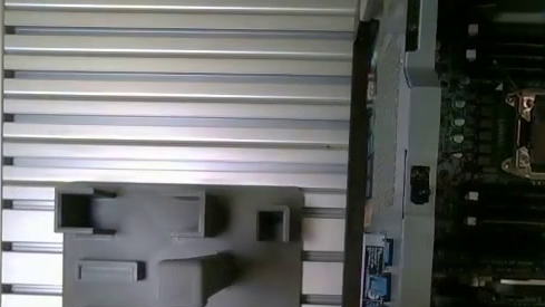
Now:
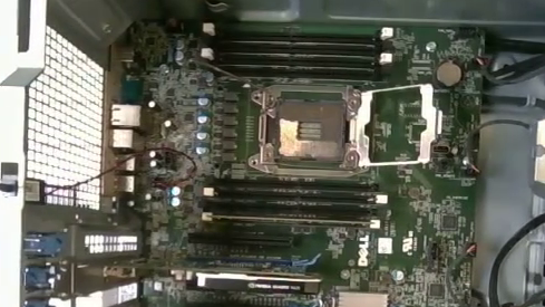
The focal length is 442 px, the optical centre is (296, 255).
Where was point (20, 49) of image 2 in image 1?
[407, 48]
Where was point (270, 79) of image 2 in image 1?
[523, 82]
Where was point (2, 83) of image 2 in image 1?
[412, 84]
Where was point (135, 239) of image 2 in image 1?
hidden
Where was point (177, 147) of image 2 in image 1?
hidden
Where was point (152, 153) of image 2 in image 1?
hidden
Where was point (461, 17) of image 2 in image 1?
out of view
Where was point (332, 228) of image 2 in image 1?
out of view
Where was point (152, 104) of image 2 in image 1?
hidden
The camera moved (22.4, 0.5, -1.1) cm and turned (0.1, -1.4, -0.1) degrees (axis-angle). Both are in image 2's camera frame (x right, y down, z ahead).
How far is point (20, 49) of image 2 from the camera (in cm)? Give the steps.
Match in image 1: (407, 48)
Lens distortion: small
With the camera's turn undone = (407, 48) rotated by (-0.1, 1.4, 0.1) degrees = (419, 48)
Disparity in x = 419 - 20 = 399 px
Pixels from centre = 419 - 296 = 123 px
Depth = (focal length · move right - pixels from centre · move ahead) / disparity = (442 · 22.4 - 123 · (-1.1)) / 399 = (9900.8 - (-135.3)) / 399 = 10036.1 / 399 = 25.2 cm
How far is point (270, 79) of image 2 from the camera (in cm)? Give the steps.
Match in image 1: (523, 82)
Lens distortion: small
With the camera's turn undone = (523, 82) rotated by (-0.1, 1.4, 0.1) degrees = (537, 81)
Disparity in x = 537 - 270 = 267 px
Pixels from centre = 537 - 296 = 241 px
Depth = (focal length · move right - pixels from centre · move ahead) / disparity = (442 · 22.4 - 241 · (-1.1)) / 267 = (9900.8 - (-265.1)) / 267 = 10165.9 / 267 = 38.1 cm
